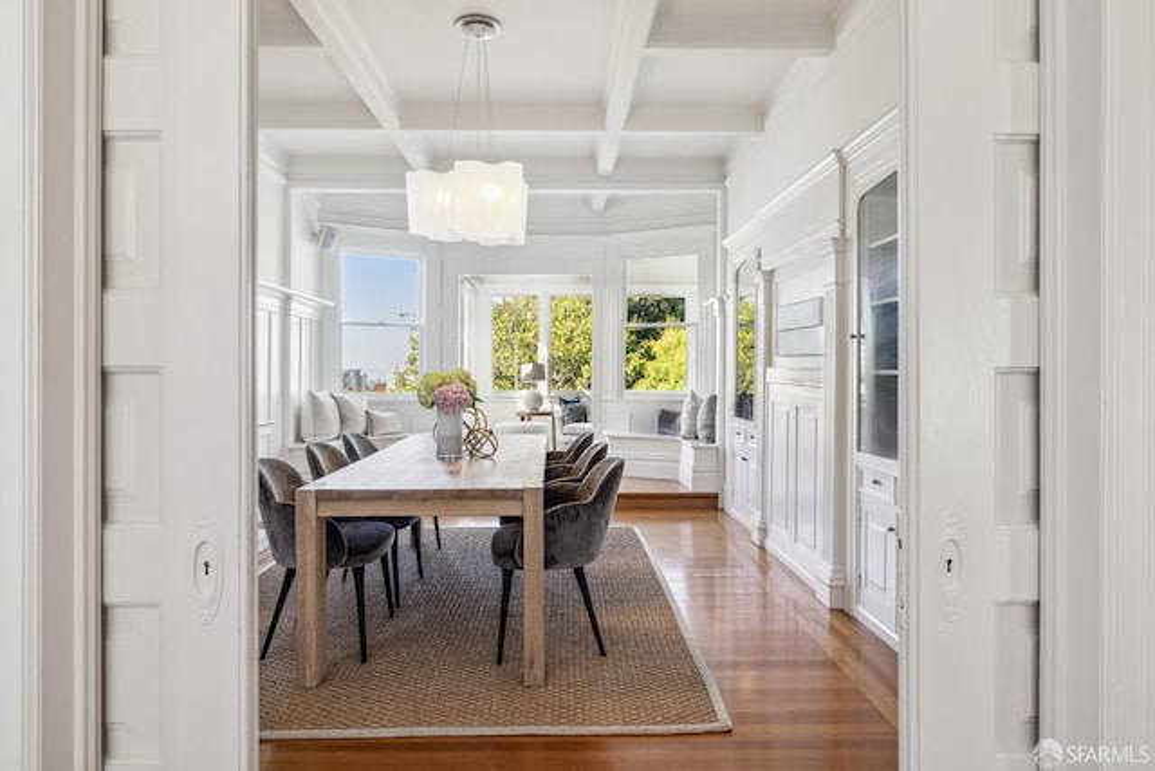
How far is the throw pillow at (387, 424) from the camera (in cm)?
728.9
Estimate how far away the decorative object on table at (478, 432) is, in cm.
400.0
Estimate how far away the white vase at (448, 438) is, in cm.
379.7
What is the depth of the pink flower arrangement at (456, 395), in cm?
375.8
